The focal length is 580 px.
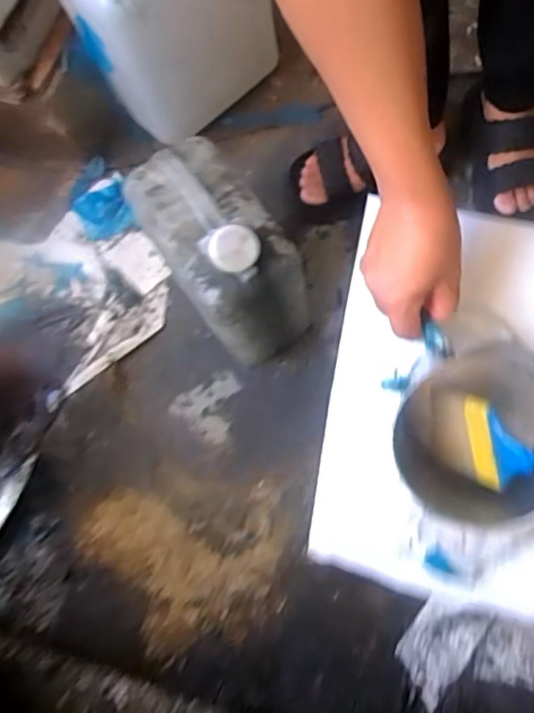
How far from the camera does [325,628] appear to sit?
69.5cm

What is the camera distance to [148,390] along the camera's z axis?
0.794 m

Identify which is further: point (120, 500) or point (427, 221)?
point (120, 500)

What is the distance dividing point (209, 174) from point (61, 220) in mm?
356

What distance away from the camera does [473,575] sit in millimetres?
567

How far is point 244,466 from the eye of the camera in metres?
0.759

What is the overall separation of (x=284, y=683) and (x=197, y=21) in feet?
2.491

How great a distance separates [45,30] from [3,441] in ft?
1.674

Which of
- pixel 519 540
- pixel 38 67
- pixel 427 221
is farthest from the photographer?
pixel 38 67

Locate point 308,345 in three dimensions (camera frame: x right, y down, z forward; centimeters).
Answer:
(5.9, -2.1, 78.5)

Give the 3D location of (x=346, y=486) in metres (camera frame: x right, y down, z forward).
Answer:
(0.080, 0.118, 0.585)

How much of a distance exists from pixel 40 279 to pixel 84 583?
1.246 feet

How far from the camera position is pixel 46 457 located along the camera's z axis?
0.758m

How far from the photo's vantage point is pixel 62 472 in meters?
0.762

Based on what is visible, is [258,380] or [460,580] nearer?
[460,580]

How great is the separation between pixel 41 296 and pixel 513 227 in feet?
1.993

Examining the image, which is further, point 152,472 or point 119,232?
point 119,232

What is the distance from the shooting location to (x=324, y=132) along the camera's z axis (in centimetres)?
86.2

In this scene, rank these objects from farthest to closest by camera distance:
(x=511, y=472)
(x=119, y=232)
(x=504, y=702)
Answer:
(x=119, y=232)
(x=504, y=702)
(x=511, y=472)

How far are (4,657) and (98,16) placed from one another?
0.670 metres

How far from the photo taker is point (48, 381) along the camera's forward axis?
2.554 ft

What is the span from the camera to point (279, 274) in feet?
1.888

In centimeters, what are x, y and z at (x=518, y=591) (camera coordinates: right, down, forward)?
(23.7, 21.1, 56.4)
